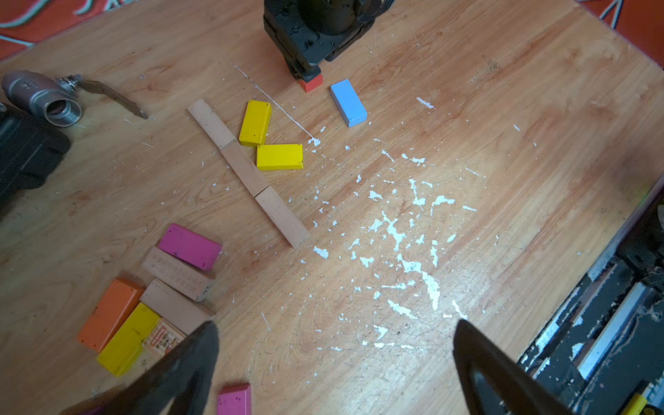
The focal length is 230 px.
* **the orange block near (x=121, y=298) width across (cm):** 3.2
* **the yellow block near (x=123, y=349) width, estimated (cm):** 3.2
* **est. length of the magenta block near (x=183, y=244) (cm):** 6.4
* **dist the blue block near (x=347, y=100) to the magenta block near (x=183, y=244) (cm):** 26.5
